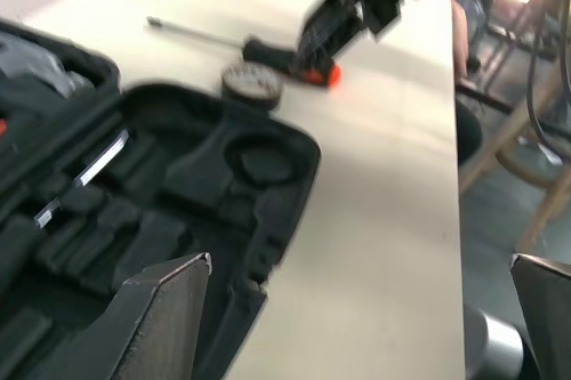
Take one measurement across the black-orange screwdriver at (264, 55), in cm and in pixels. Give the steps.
Actual size ~ 16.9 cm
Edges: (147, 22), (339, 77)
Size in the image = sqrt((339 - 147)**2 + (77 - 22)**2) = 200 px
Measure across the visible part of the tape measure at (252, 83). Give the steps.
Actual size ~ 4.7 cm
Edges: (221, 74), (282, 93)
Size in the image = sqrt((282 - 221)**2 + (93 - 74)**2) = 64 px
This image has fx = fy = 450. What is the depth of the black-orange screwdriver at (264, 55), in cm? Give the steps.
Depth = focal length * actual size / size in the image = 450 * 16.9 / 200 = 38.0 cm
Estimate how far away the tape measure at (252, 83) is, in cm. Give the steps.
Depth = focal length * actual size / size in the image = 450 * 4.7 / 64 = 33.0 cm
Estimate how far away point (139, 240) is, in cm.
21.7
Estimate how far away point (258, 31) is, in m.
0.409
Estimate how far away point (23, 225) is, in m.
0.203
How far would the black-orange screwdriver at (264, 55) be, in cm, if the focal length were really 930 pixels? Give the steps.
Depth = focal length * actual size / size in the image = 930 * 16.9 / 200 = 78.6 cm
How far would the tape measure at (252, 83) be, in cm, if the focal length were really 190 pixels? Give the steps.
Depth = focal length * actual size / size in the image = 190 * 4.7 / 64 = 14.0 cm
